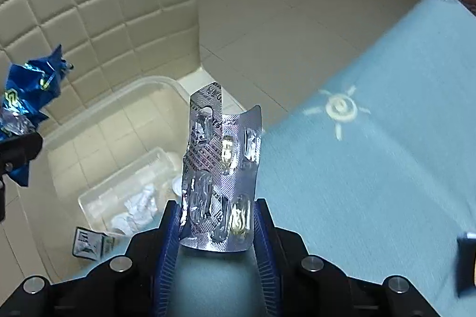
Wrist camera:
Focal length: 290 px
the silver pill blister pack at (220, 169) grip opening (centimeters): 4
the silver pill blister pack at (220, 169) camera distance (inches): 5
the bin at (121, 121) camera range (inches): 17
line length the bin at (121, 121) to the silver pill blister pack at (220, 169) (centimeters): 32
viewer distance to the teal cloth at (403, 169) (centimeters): 16
